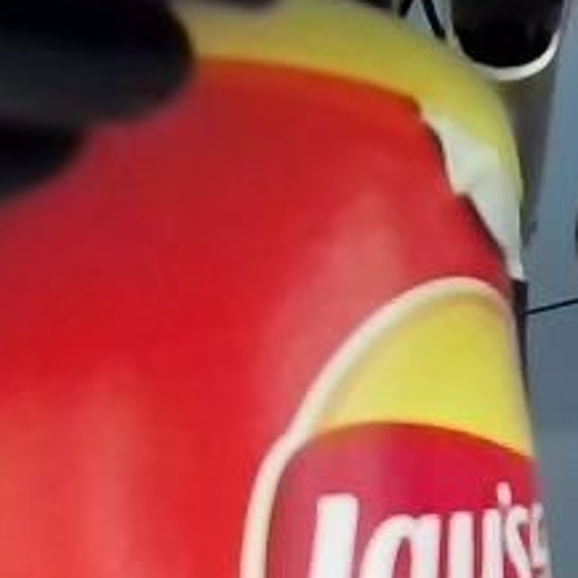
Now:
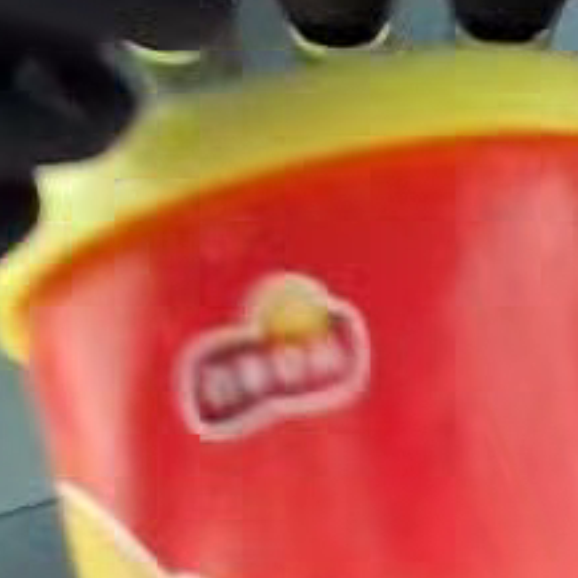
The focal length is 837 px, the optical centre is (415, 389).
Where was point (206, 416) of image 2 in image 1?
moved
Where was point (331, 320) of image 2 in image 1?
moved
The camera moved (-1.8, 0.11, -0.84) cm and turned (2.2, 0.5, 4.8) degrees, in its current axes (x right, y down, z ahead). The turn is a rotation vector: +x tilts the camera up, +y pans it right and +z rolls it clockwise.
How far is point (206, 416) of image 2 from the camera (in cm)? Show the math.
Match in image 1: it moved, so can't triangulate
Depth by eye ≈ 7.7 cm
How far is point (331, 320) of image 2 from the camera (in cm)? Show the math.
Match in image 1: it moved, so can't triangulate
Depth by eye ≈ 7.5 cm
